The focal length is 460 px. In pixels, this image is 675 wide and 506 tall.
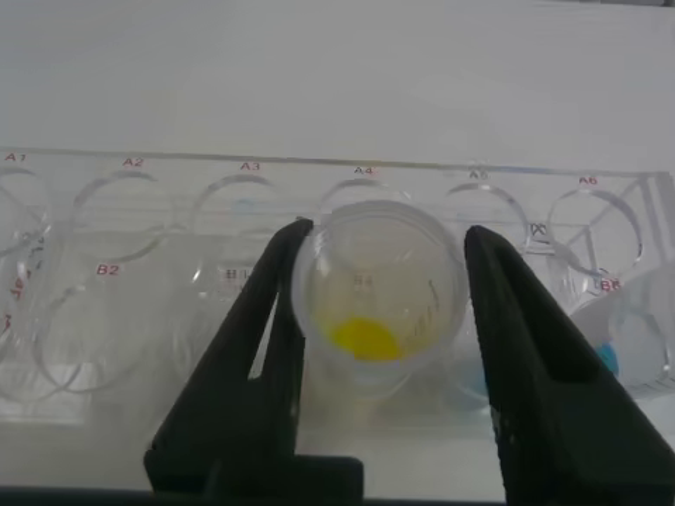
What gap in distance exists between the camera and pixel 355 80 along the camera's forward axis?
0.834ft

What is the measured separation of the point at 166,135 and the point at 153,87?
0.03m

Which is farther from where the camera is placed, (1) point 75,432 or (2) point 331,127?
(2) point 331,127

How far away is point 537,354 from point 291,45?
23.5 cm

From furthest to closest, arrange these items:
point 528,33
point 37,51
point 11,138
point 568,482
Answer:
1. point 528,33
2. point 37,51
3. point 11,138
4. point 568,482

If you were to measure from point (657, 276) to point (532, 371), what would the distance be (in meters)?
0.04

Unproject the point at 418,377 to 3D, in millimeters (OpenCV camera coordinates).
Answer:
(33, 51, 185)

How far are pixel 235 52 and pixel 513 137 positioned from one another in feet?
0.53

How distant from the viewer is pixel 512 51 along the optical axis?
268 mm

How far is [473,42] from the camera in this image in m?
0.27

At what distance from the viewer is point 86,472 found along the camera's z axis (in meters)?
0.17

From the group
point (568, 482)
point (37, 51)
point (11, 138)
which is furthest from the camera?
point (37, 51)

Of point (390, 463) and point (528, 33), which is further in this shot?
point (528, 33)

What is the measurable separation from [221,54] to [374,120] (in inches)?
3.69

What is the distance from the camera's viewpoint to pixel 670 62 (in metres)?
0.27

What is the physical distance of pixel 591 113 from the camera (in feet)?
0.82

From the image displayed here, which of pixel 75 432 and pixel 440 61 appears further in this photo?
pixel 440 61

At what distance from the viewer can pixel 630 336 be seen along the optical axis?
0.11 m

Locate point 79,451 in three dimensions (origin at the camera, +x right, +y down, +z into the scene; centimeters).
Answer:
(-9.7, 7.5, 17.3)

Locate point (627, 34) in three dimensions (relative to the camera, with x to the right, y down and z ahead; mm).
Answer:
(181, -137, 278)

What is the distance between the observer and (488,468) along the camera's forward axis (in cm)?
17.3

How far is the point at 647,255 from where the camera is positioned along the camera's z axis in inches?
8.49

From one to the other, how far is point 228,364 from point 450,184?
174mm
